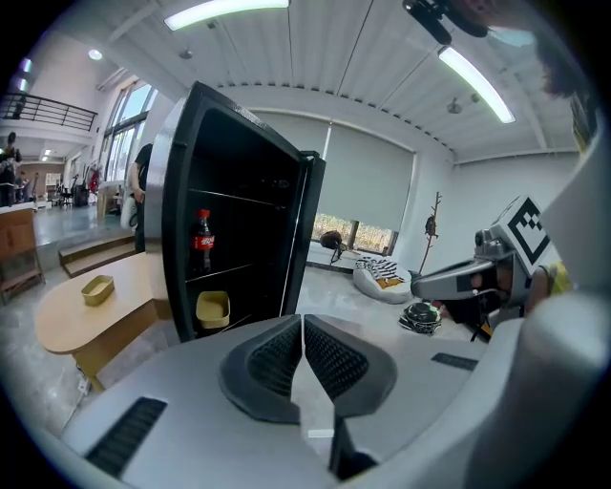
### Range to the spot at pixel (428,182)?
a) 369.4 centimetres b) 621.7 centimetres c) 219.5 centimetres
c

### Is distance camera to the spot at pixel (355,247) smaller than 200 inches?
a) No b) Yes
b

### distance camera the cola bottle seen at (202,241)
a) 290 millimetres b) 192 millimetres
a

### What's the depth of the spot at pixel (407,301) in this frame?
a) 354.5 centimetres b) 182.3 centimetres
b

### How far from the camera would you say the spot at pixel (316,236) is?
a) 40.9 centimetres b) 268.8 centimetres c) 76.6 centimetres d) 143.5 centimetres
b

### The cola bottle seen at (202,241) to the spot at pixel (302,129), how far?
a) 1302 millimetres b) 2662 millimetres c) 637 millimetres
b

